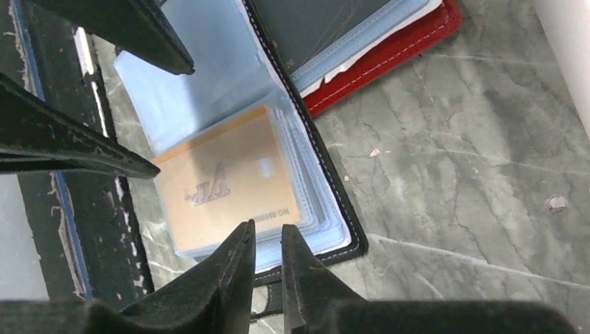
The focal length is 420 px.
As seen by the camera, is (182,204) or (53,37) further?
(53,37)

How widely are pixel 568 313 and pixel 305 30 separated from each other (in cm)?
14.8

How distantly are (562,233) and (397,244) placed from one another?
0.197ft

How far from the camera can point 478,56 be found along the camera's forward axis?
6.13 inches

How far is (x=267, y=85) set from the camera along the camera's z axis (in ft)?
0.608

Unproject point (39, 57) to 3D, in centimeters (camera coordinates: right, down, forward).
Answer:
(-18.1, -7.8, 29.1)

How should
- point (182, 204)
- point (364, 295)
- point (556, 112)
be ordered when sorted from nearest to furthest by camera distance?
point (556, 112) → point (364, 295) → point (182, 204)

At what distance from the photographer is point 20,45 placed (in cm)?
29.3

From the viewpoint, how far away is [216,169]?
204 millimetres

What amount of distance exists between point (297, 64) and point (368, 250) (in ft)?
0.285

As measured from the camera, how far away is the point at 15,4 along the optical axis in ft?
0.955

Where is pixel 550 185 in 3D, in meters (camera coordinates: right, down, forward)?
(0.090, 0.007, 0.149)

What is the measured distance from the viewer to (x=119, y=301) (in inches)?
11.07

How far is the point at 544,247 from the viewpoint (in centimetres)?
15.2

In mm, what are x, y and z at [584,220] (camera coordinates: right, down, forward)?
(100, 19, 145)

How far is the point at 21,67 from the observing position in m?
0.296

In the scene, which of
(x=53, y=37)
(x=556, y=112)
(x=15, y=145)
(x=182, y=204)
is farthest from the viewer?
(x=53, y=37)

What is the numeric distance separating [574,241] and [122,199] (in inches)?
9.52

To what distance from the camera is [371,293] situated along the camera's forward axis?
18.8cm

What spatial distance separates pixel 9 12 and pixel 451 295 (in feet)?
1.113

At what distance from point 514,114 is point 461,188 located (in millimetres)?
33

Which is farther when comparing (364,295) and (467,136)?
(364,295)

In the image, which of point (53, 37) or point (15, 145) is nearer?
point (15, 145)
